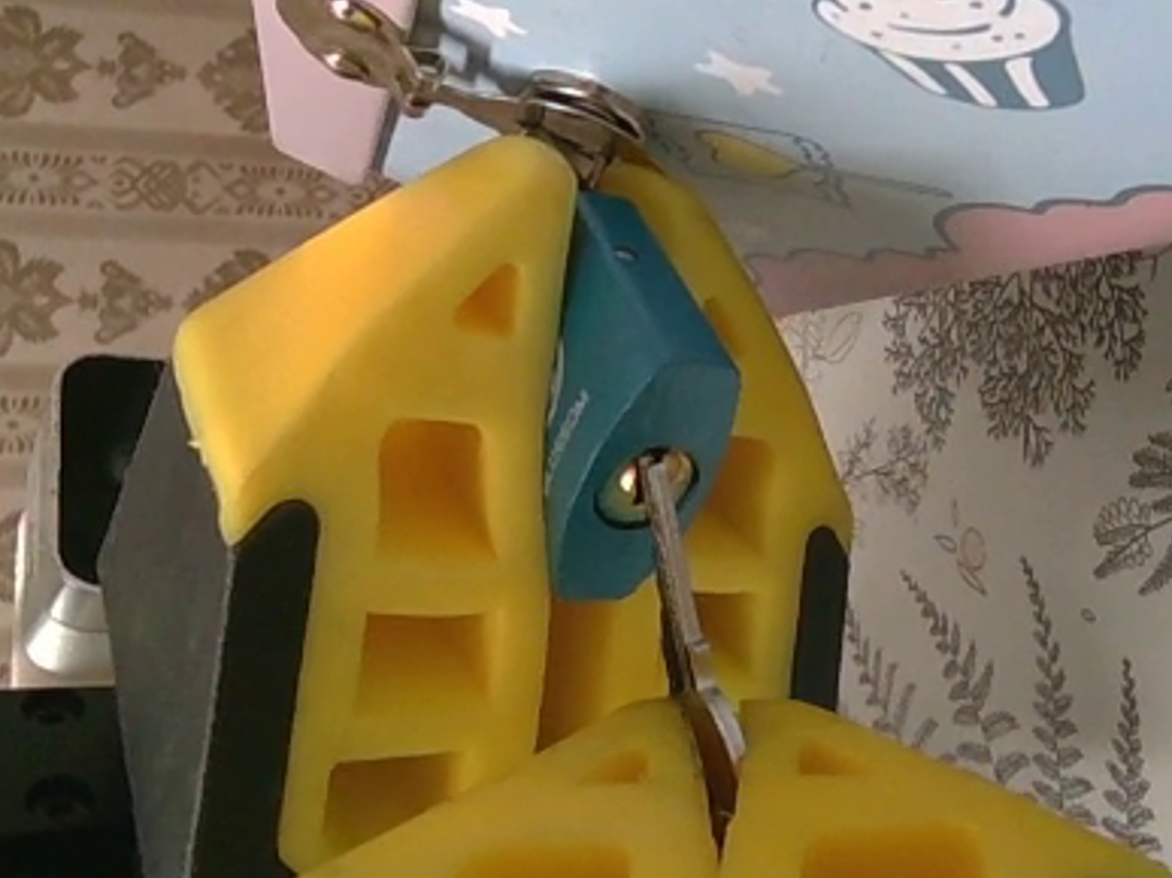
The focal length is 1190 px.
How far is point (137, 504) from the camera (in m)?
0.112
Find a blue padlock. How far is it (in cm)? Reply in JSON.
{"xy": [646, 379], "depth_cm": 8.6}
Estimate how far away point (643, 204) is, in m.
0.104
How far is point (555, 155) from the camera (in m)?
0.097
